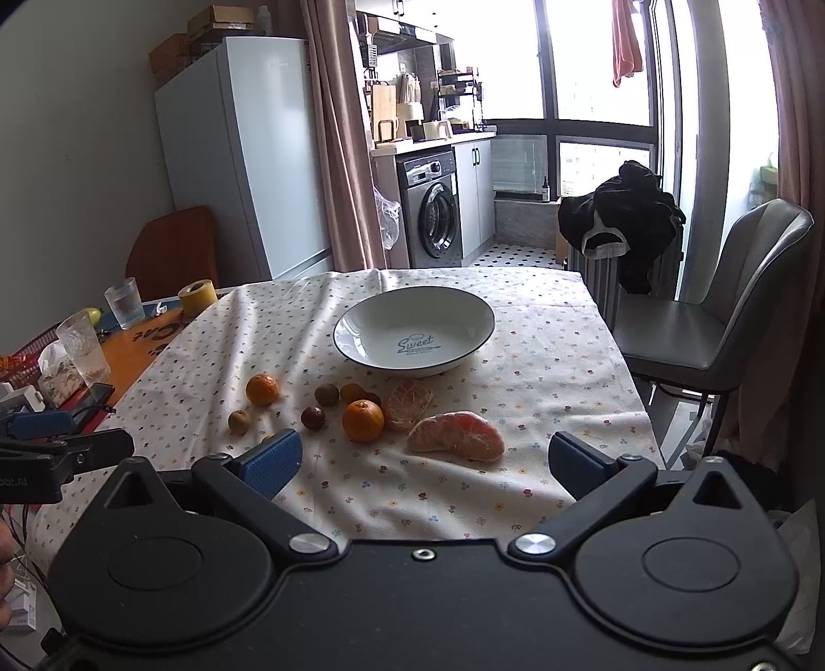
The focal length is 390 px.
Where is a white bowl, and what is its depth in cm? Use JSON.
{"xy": [413, 332], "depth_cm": 50.6}
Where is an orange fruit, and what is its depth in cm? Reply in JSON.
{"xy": [362, 420], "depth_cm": 34.1}
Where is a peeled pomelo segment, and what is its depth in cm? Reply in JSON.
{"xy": [465, 434], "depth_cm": 33.2}
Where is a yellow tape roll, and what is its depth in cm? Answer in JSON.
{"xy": [196, 297], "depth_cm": 64.5}
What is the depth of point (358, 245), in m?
1.41
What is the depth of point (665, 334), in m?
0.94
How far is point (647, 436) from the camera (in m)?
0.31
